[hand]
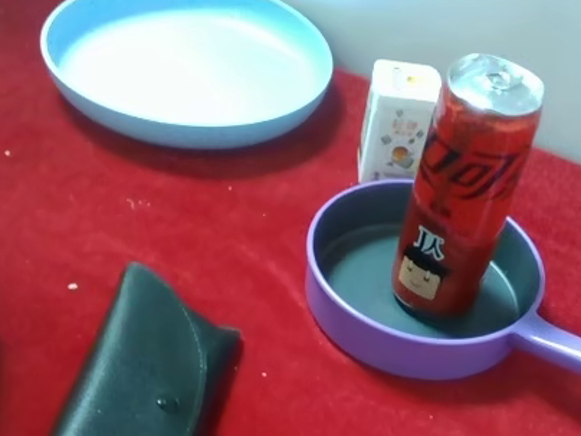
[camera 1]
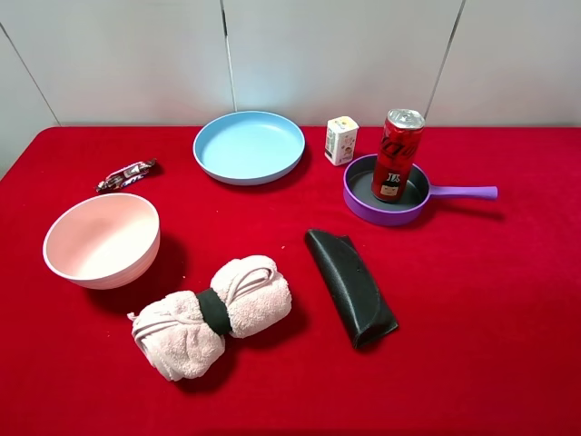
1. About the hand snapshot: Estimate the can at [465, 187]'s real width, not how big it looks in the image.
The breadth of the can at [465, 187] is about 0.05 meters.
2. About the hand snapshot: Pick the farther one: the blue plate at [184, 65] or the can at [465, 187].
Looking at the blue plate at [184, 65] and the can at [465, 187], the one further back is the blue plate.
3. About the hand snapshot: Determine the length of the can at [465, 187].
The object referred to as the can at [465, 187] is roughly 0.16 meters long.
